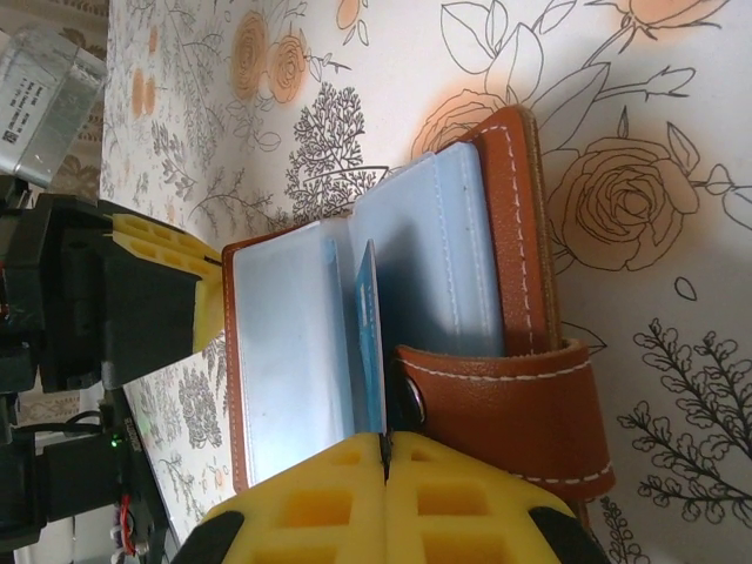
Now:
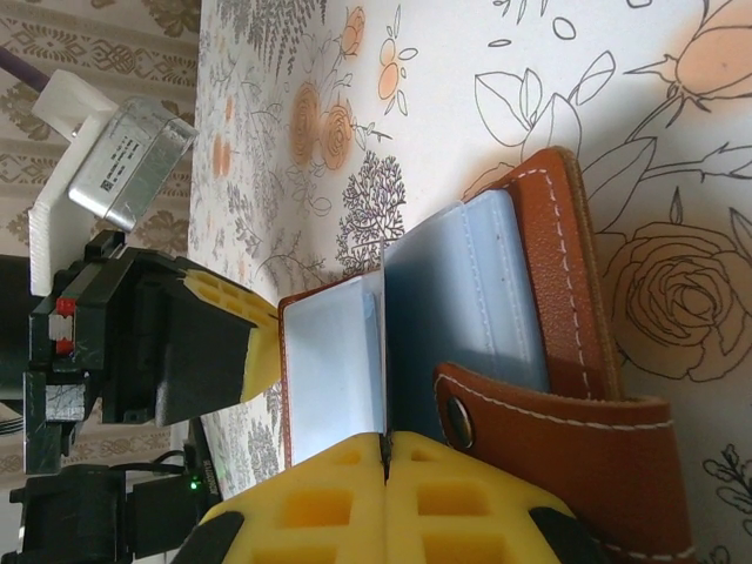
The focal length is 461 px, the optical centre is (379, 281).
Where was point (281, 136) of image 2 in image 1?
[220, 70]
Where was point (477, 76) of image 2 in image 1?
[444, 6]
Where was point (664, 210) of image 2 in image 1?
[613, 127]
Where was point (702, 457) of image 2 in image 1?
[633, 333]
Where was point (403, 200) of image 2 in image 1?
[362, 130]
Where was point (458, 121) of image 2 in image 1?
[423, 50]
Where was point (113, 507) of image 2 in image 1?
[20, 471]
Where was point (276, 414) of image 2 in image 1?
[214, 358]
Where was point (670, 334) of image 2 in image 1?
[612, 233]
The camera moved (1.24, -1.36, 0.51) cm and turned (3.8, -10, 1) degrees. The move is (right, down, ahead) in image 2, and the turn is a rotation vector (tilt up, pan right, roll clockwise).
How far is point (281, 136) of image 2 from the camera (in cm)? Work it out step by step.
Match in image 1: (220, 70)
Lens distortion: small
With the camera's turn undone = (220, 70) rotated by (-3.8, 10, -1) degrees = (306, 116)
Disparity in x = 306 − 281 = 25 px
Pixels from centre = 306 − 379 = -73 px
Depth = (focal length × move right − pixels from centre × move ahead) ÷ disparity = (461 × 1.24 − (-73) × 0.51) ÷ 25 = (571.64 − (-37.23)) ÷ 25 = 608.87 ÷ 25 = 24.4 cm
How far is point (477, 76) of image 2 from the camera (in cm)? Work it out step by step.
Match in image 1: (444, 6)
Lens distortion: small
With the camera's turn undone = (444, 6) rotated by (-3.8, 10, -1) degrees = (520, 34)
Disparity in x = 520 − 477 = 43 px
Pixels from centre = 520 − 379 = 141 px
Depth = (focal length × move right − pixels from centre × move ahead) ÷ disparity = (461 × 1.24 − 141 × 0.51) ÷ 43 = (571.64 − 71.91) ÷ 43 = 499.73 ÷ 43 = 11.6 cm
